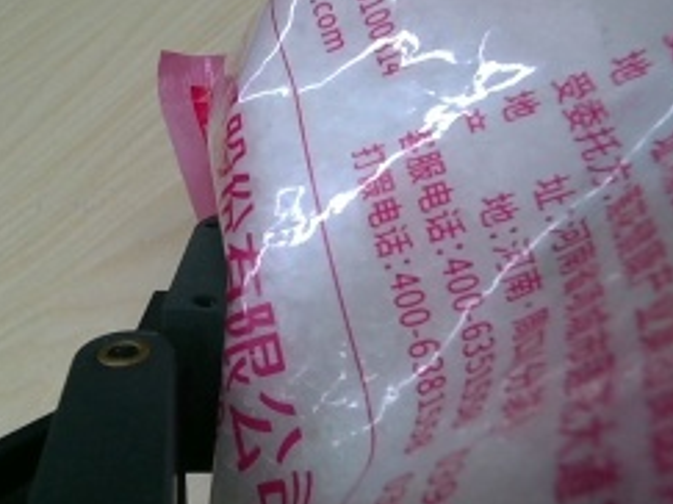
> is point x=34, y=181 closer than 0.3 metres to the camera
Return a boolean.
true
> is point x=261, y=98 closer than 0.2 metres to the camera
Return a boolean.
true
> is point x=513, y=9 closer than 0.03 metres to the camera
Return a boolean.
false
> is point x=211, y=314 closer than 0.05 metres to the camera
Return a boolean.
false
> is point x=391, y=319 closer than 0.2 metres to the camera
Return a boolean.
true
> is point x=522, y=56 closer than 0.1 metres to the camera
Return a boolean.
true
